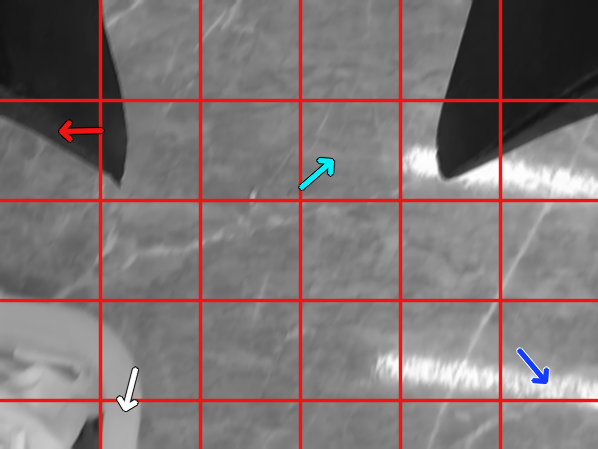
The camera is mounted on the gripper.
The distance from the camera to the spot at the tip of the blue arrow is 319 mm.
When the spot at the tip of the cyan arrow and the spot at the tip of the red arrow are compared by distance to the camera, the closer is the spot at the tip of the red arrow.
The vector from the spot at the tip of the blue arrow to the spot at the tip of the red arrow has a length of 306 mm.
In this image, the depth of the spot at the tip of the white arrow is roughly 201 mm.
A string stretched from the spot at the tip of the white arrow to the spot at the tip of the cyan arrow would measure 189 mm.
